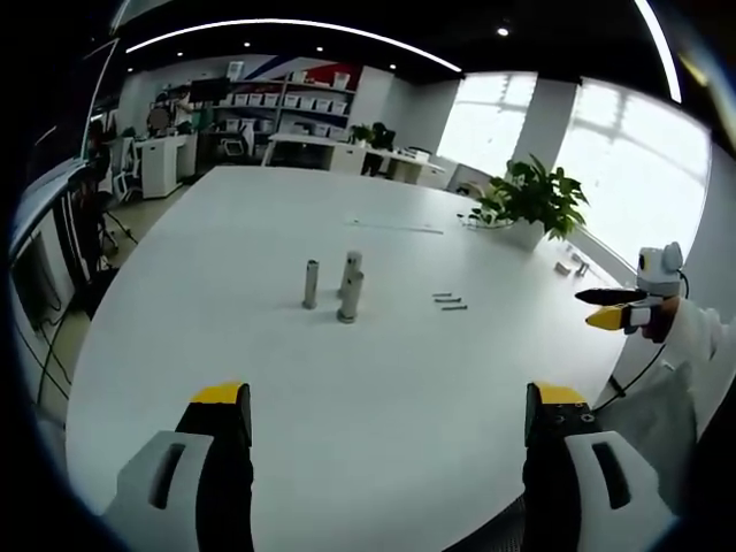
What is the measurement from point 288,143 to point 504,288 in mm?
4107

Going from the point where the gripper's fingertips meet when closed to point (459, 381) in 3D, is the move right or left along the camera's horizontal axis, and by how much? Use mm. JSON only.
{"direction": "right", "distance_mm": 85}

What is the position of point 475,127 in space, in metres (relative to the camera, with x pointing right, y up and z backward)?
(1.452, 2.435, -3.093)

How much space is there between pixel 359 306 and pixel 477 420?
208mm

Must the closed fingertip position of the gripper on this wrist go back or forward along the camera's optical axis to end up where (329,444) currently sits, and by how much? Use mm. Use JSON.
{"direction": "forward", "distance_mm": 52}

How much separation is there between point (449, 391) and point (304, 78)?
5.456 m

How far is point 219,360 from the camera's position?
0.195 metres

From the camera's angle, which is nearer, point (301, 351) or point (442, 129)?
point (301, 351)

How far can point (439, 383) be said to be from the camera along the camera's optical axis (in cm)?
25.1

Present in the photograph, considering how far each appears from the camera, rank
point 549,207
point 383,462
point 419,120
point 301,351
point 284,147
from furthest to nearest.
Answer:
point 419,120 → point 284,147 → point 549,207 → point 301,351 → point 383,462

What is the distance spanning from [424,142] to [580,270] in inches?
172.62

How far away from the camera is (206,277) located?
279 millimetres

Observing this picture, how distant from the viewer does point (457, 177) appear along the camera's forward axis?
2.029m

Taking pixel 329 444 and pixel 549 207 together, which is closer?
pixel 329 444

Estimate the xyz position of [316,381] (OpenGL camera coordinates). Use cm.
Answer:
(-6.5, -9.8, -21.7)

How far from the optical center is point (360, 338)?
280 millimetres

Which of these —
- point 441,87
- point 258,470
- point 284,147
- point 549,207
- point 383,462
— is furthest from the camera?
point 441,87

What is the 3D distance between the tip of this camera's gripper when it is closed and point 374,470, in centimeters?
10.7

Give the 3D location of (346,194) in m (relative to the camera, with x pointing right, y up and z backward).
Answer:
(-0.119, 0.277, -0.742)

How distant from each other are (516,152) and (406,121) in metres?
3.354

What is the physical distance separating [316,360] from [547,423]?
219mm

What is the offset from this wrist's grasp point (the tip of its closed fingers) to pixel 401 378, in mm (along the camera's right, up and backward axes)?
(16, -46, -130)

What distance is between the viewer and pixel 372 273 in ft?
1.315

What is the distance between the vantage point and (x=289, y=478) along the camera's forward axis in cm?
13.1

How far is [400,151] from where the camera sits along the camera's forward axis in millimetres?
3451

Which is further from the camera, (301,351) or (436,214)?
(436,214)

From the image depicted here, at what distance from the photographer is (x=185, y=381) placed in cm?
16.1
